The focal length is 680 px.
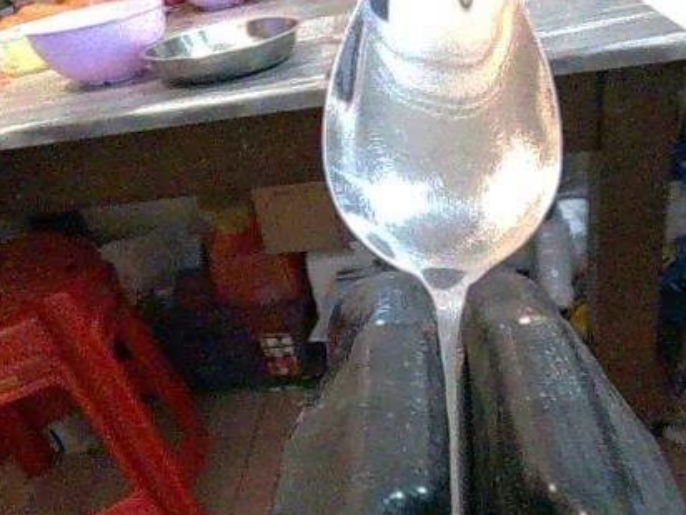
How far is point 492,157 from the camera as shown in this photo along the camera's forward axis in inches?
4.50

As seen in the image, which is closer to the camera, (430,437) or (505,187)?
(430,437)

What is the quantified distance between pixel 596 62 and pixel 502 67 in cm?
46.2

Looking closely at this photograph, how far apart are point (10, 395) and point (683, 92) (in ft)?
2.759

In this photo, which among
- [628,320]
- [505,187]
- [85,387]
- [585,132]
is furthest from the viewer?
[85,387]

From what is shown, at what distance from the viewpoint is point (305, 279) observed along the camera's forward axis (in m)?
1.276

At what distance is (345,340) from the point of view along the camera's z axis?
8.4cm

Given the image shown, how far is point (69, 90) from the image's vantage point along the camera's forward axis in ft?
2.377

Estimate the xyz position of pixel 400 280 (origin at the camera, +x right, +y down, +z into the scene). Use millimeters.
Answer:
(9, 4, 102)

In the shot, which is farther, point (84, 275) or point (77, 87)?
point (84, 275)

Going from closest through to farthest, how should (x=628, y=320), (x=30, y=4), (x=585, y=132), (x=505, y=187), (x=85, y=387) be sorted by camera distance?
(x=505, y=187), (x=585, y=132), (x=628, y=320), (x=85, y=387), (x=30, y=4)

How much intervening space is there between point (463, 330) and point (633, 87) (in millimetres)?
523

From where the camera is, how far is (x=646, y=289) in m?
0.652

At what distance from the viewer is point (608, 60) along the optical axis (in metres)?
0.525

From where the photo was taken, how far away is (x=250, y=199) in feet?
3.962

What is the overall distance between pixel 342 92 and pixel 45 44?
0.647 metres

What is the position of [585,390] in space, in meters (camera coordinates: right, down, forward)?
(0.024, 0.013, 0.065)

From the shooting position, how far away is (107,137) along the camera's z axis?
0.624 m

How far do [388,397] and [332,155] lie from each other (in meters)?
0.062

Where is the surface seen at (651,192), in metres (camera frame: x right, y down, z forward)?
(0.281, -0.059, 0.601)

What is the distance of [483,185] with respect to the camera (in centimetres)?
11.4

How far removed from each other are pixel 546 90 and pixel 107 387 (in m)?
0.914

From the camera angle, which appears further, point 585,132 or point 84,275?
point 84,275
